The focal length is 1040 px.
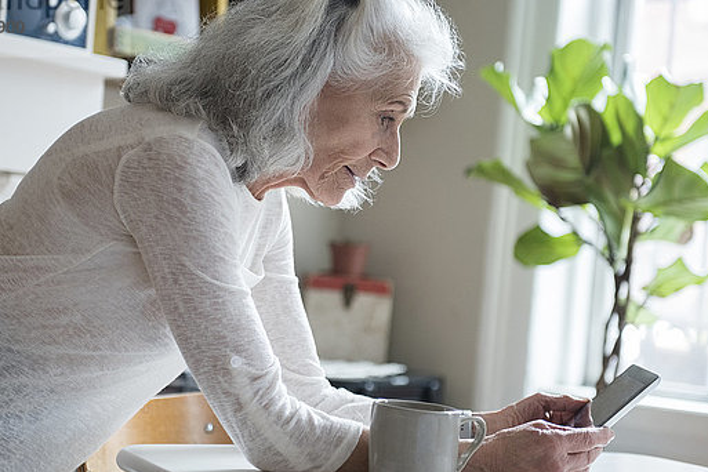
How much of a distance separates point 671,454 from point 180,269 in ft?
6.59

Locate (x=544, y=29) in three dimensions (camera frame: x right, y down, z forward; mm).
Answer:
(537, -582, 2943)

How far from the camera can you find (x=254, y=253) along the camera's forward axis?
141 centimetres

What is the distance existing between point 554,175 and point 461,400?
2.59ft

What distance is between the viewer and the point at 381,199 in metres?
3.20

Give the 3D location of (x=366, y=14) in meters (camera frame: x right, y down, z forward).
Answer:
(0.01, -0.26, 1.24)

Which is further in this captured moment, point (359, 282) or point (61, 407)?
point (359, 282)

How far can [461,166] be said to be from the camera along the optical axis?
3.03 metres

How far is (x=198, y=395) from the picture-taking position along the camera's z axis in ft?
5.02

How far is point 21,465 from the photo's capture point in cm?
117

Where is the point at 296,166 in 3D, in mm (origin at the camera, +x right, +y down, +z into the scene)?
(-71, -85, 1274)

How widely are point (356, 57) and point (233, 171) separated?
0.20 metres

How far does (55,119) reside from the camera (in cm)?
206

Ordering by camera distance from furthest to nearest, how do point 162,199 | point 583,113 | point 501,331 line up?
point 501,331 → point 583,113 → point 162,199

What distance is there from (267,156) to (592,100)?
1630 mm

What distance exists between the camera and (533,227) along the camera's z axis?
110 inches

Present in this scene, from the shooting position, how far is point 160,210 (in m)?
1.06

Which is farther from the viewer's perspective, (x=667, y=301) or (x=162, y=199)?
(x=667, y=301)

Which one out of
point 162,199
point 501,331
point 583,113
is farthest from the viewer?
point 501,331

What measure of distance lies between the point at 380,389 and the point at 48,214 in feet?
5.20

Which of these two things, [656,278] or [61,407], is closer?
[61,407]

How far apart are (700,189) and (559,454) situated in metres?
1.42

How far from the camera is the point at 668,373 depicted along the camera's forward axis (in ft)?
9.76
